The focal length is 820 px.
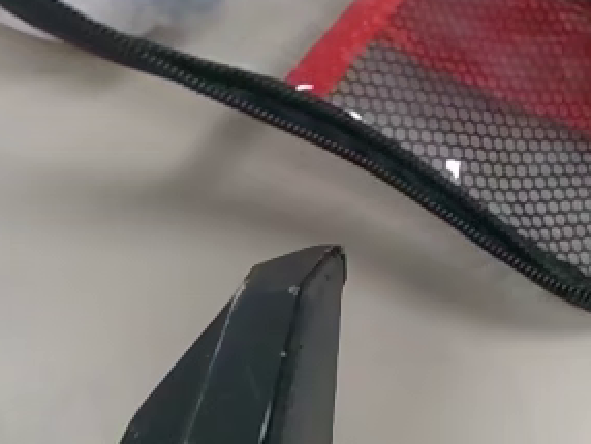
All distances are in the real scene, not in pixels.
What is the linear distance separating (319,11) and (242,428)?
0.685 feet

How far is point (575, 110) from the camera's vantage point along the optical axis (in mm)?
238

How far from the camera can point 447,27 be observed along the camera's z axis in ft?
0.836

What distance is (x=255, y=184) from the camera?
231 millimetres

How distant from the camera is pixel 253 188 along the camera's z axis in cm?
23.1

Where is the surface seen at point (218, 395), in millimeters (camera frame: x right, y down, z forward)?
(-6, 14, 69)

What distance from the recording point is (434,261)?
21.3cm

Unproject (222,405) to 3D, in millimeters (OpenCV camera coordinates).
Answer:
(-6, 15, 68)

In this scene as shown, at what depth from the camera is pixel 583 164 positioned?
8.92 inches

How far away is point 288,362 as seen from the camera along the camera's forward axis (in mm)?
71

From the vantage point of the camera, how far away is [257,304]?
0.258 feet

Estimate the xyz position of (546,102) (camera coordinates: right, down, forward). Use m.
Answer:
(0.076, -0.037, 0.240)

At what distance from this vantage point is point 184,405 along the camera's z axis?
6.9cm
